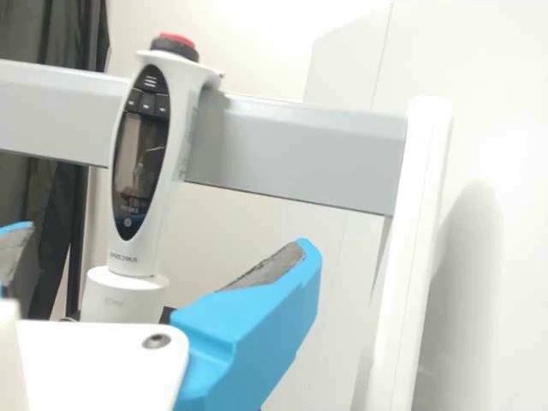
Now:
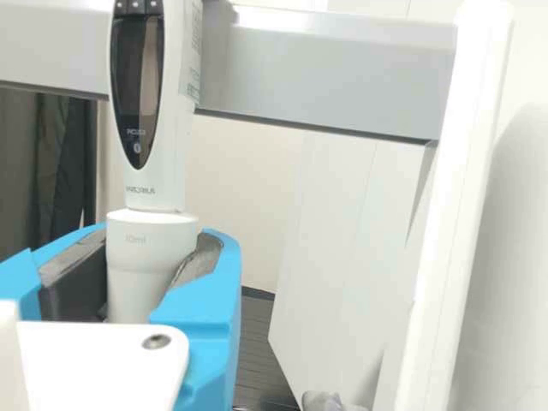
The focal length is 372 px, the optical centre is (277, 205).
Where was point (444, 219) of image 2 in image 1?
[399, 281]
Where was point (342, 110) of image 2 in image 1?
[315, 184]
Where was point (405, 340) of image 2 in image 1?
[367, 388]
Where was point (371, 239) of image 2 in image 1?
[346, 288]
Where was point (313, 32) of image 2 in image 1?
[292, 121]
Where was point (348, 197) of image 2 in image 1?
[327, 247]
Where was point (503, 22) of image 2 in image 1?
[445, 121]
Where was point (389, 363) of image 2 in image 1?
out of view
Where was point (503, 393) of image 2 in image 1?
out of view
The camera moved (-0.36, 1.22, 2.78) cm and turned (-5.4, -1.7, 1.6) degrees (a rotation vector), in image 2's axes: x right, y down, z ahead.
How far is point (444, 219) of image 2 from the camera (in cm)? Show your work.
In image 1: (399, 281)
Lens distortion: small
With the camera's turn undone = (399, 281) rotated by (5.4, 1.7, -1.6) degrees = (411, 242)
Shift in x = 411 - 444 = -33 px
Pixels from centre = 411 - 277 = 134 px
Depth = (focal length × move right - pixels from centre × move ahead) / shift = (372 × (-0.36) - 134 × 2.78) / (-33) = (-133.92 - 372.52) / (-33) = -506.44 / (-33) = 15.3 cm
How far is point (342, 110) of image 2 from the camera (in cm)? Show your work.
In image 1: (315, 184)
Lens distortion: small
With the camera's turn undone = (315, 184) rotated by (5.4, 1.7, -1.6) degrees = (326, 147)
Shift in y = 147 - 110 = 37 px
Pixels from centre = 147 - 205 = -58 px
Depth = (focal length × move down - pixels from centre × move ahead) / shift = (372 × 1.22 - (-58) × 2.78) / 37 = (453.84 - (-161.24)) / 37 = 615.08 / 37 = 16.6 cm
